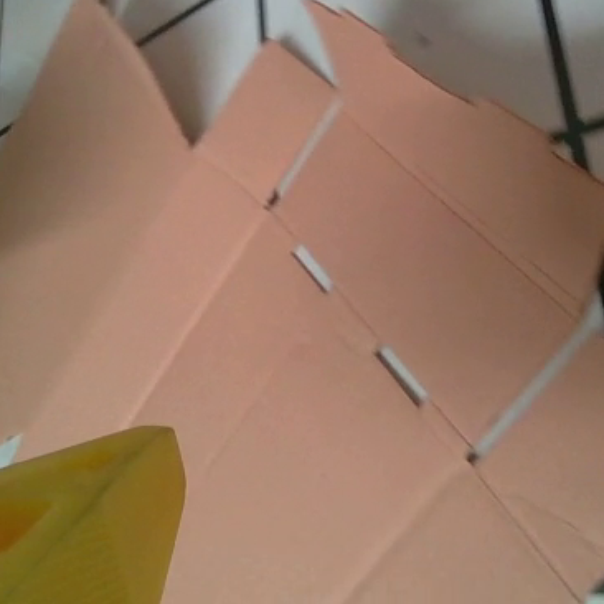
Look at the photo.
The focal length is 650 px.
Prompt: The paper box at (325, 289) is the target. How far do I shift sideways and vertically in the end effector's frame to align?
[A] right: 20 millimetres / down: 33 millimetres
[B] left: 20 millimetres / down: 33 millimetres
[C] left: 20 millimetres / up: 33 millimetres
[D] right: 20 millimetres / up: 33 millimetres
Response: [B] left: 20 millimetres / down: 33 millimetres

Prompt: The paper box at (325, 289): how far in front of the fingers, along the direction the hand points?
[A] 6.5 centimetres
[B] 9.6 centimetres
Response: [B] 9.6 centimetres

